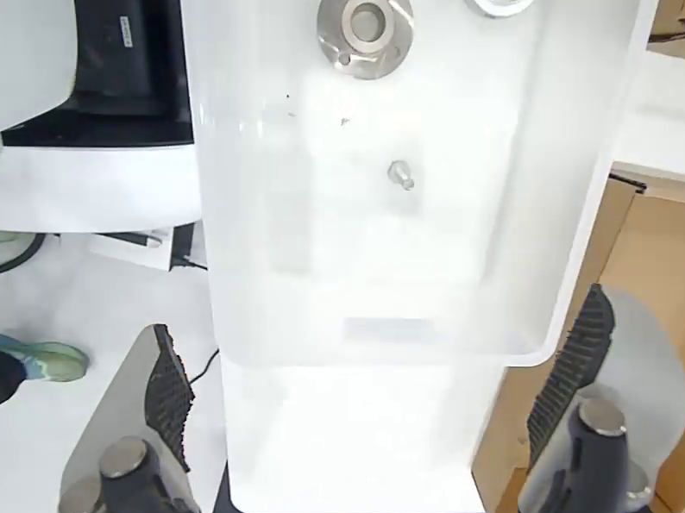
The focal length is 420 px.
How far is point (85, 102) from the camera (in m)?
0.557
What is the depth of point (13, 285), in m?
1.066
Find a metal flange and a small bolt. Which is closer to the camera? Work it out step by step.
Metal flange: pixel (364, 25), depth ≈ 22.7 cm
Small bolt: pixel (399, 175), depth ≈ 28.7 cm
Comparison: 22.7 < 28.7
Closer to the camera: metal flange
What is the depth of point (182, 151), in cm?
61.0
